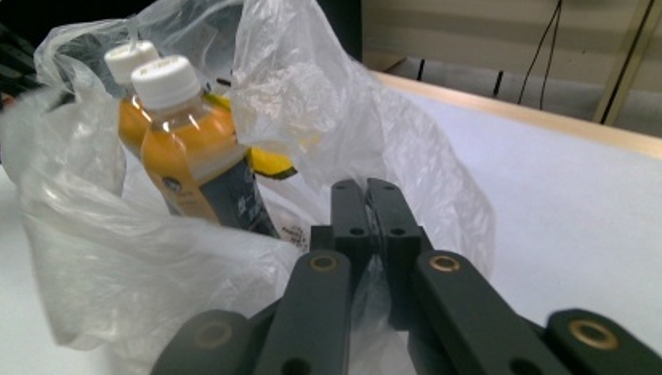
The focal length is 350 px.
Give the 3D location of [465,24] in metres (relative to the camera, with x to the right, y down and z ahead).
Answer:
(0.556, -0.673, 1.428)

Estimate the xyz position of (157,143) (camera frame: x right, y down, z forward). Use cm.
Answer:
(-9.0, -2.3, 18.1)

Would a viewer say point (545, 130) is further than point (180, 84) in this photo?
Yes

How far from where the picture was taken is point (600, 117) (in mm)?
1300

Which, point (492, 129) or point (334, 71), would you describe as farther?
point (492, 129)

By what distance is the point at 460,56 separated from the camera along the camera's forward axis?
152.1cm

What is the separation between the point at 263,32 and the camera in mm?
160

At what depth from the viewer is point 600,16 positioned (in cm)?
112.8

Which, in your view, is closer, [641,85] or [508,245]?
[508,245]

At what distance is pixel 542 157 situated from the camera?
1.083ft

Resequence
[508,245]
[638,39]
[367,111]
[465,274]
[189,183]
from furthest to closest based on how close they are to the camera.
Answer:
[638,39], [508,245], [189,183], [367,111], [465,274]

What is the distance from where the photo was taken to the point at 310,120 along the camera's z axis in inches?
5.74

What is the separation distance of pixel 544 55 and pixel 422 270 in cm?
154.7

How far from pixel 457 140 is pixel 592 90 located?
1390mm

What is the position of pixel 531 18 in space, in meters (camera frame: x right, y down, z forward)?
(0.729, -0.616, 1.254)

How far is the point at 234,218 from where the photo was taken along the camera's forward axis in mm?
210

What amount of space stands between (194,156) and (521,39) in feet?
4.900

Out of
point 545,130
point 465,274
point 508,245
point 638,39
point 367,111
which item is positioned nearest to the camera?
point 465,274

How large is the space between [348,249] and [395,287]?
1.4cm

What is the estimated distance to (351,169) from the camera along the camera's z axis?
13.8 centimetres

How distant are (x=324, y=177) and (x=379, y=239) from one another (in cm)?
5.4

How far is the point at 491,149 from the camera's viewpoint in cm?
35.1

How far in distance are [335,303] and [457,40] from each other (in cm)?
165.8
